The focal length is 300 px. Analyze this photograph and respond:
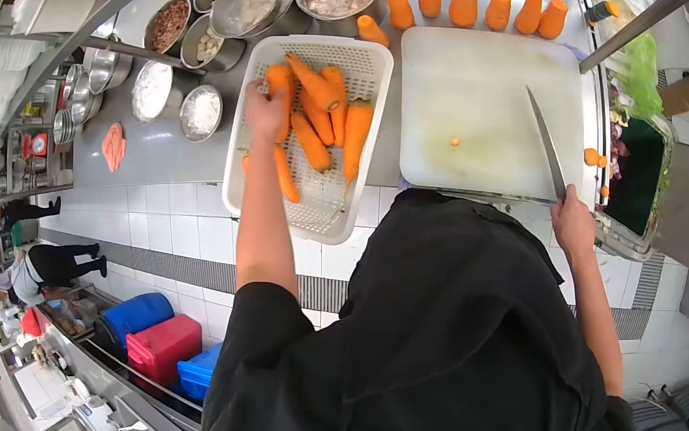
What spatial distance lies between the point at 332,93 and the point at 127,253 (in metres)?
2.838

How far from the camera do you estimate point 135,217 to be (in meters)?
2.241

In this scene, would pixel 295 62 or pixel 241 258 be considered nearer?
pixel 241 258

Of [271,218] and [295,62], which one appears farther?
[295,62]

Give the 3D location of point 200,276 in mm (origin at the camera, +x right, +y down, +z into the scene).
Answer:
(-1101, 449, 2096)

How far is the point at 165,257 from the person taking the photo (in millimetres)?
2181

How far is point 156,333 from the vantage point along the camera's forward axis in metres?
1.731

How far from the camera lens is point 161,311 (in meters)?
1.986

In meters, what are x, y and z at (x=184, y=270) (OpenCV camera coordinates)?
(-1.277, 0.412, 2.150)

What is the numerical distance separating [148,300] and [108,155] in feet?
5.670

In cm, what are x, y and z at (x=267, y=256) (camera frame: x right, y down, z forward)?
(-11.4, 5.9, 43.2)

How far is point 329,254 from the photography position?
1.682 meters

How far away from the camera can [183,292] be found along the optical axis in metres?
2.174

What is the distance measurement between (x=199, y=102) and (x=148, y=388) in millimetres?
1807

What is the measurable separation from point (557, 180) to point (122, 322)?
8.846 feet

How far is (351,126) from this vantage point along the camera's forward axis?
0.601m

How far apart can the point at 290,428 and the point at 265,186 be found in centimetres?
37.7

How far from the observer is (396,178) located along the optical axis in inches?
24.79

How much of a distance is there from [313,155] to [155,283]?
2378mm

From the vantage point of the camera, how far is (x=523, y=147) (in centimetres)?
51.6
